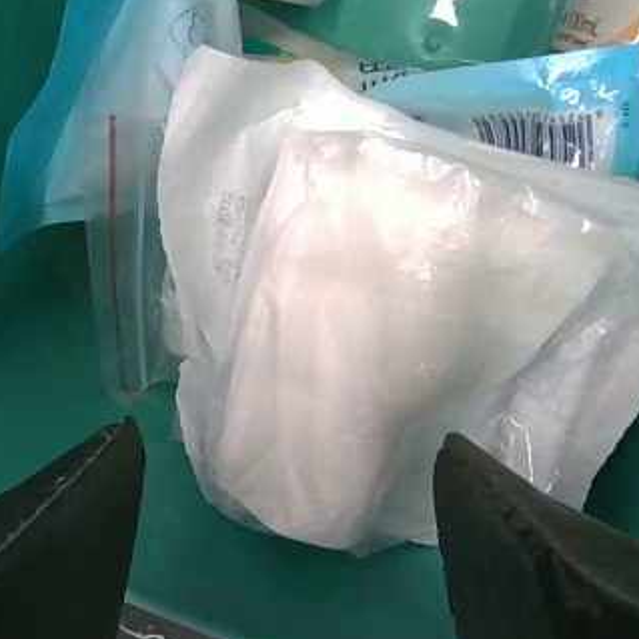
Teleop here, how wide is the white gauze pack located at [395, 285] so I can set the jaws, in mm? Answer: My estimate is 98 mm.
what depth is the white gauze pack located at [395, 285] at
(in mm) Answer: 145 mm, roughly.
